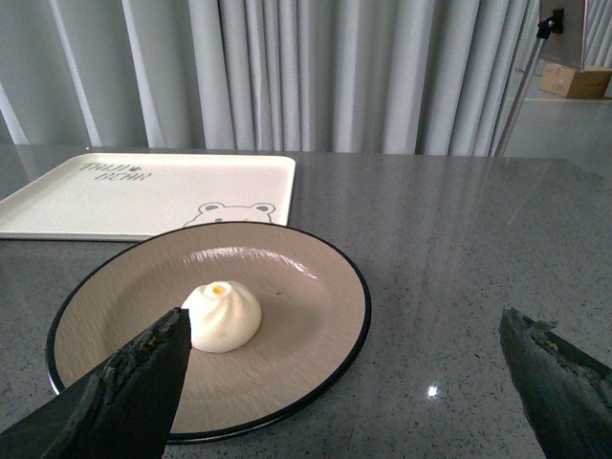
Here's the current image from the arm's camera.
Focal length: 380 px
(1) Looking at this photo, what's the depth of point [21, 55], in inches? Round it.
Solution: 26
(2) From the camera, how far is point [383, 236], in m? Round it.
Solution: 0.45
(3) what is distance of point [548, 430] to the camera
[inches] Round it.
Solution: 3
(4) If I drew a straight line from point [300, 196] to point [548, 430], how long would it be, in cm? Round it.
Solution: 48
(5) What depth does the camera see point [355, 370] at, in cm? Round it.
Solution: 28
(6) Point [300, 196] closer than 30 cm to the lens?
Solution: No.
